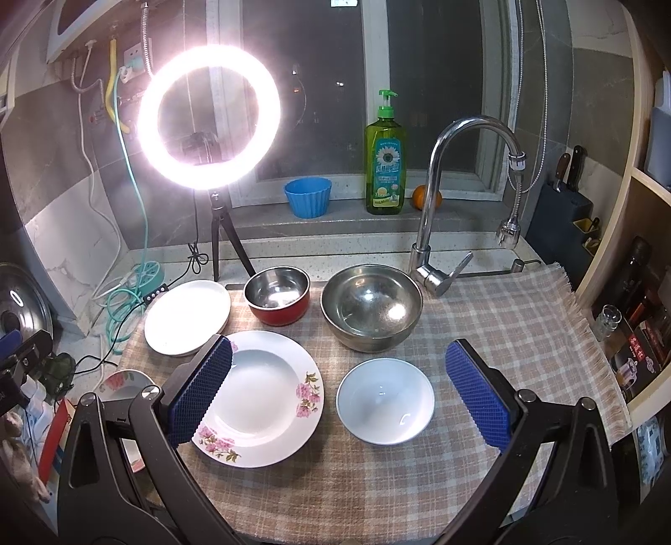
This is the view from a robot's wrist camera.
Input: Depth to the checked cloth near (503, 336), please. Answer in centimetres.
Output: About 35 cm.
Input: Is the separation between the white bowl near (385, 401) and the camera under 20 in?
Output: Yes.
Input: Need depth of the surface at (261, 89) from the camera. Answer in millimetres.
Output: About 318 mm.
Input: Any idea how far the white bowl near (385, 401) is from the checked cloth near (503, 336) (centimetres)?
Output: About 23 cm.
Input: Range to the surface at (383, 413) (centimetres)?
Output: About 27 cm.
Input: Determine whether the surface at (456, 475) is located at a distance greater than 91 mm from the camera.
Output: Yes.
